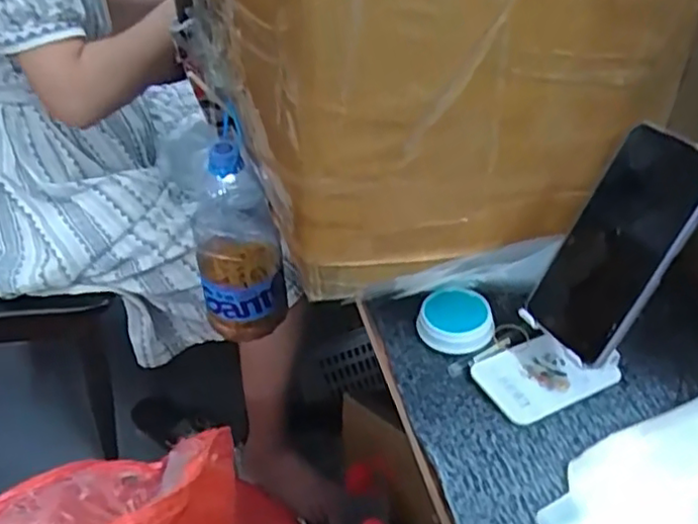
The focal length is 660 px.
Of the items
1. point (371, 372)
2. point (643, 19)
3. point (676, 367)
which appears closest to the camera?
point (643, 19)

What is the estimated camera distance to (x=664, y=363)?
0.526 m

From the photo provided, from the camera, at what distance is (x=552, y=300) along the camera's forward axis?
0.481 metres

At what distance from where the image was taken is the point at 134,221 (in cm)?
101.3

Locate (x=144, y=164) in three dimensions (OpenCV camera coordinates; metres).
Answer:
(-0.330, -0.158, 1.097)

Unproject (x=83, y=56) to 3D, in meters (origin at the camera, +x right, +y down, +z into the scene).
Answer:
(-0.328, -0.255, 0.844)

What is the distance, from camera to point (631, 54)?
1.574 ft

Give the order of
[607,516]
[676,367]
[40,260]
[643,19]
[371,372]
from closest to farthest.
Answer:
[607,516] < [643,19] < [676,367] < [40,260] < [371,372]

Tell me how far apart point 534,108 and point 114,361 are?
100.6 centimetres

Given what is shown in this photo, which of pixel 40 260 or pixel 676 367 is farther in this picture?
pixel 40 260

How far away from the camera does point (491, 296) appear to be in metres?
0.583

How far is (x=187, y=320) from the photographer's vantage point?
3.510 feet

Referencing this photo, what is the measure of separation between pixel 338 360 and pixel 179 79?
0.610 m

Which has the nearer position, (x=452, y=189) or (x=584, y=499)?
(x=584, y=499)

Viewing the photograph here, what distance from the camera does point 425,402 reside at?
1.620 ft

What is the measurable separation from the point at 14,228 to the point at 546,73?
807 millimetres

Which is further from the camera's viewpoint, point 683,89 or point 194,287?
point 194,287

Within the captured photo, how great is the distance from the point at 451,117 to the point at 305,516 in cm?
82.6

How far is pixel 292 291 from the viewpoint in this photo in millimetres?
1010

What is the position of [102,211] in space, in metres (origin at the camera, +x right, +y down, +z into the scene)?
(-0.358, -0.073, 0.990)

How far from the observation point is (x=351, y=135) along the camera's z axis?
50.9cm

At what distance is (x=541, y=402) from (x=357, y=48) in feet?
0.956
